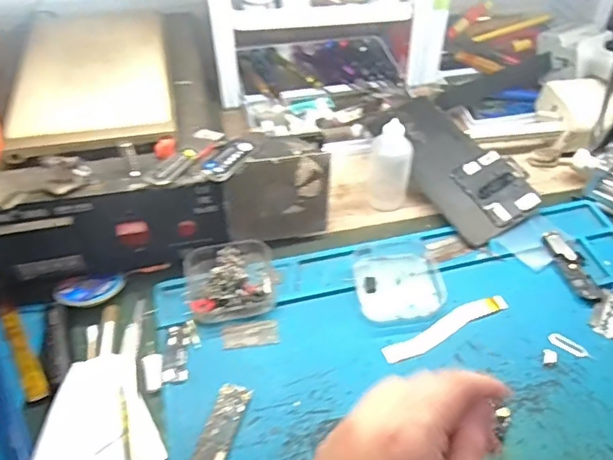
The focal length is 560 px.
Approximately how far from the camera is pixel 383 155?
0.46 metres

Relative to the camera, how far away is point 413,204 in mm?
485

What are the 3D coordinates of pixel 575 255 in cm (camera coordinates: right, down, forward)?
(21.3, 2.0, 43.3)

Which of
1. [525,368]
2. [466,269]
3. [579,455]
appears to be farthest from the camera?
[466,269]

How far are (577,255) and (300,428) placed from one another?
25.8 centimetres

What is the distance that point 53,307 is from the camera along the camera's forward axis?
396 mm

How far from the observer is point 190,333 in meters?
0.39

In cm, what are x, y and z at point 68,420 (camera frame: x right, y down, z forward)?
(-14.1, 11.3, 34.1)

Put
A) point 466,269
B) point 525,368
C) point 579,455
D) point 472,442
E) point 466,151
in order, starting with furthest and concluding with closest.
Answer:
point 466,151 > point 466,269 > point 525,368 > point 579,455 > point 472,442

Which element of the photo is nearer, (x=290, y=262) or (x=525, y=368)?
(x=525, y=368)

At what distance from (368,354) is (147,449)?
15.0 centimetres

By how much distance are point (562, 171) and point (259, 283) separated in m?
0.31

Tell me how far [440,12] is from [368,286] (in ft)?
1.03

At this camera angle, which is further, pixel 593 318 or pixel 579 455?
pixel 593 318

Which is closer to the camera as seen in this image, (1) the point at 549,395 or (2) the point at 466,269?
(1) the point at 549,395

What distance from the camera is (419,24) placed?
1.847 feet

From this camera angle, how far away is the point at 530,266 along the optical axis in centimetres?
43.1

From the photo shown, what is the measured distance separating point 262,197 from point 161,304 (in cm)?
10.8

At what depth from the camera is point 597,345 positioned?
0.38 metres

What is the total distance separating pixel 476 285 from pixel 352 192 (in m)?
0.14

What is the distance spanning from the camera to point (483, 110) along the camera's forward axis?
59.2cm

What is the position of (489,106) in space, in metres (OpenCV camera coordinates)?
(0.196, -0.132, 0.590)

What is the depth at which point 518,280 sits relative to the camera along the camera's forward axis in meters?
0.42
